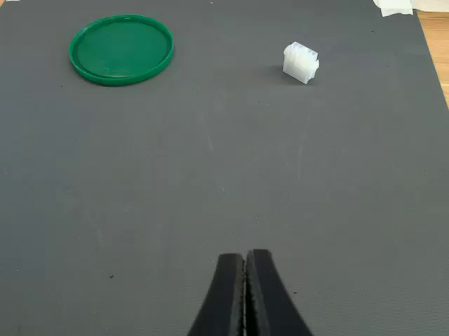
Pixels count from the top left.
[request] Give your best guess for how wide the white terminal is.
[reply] About 0.029 m across.
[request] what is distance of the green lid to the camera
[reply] It's 0.369 m away.
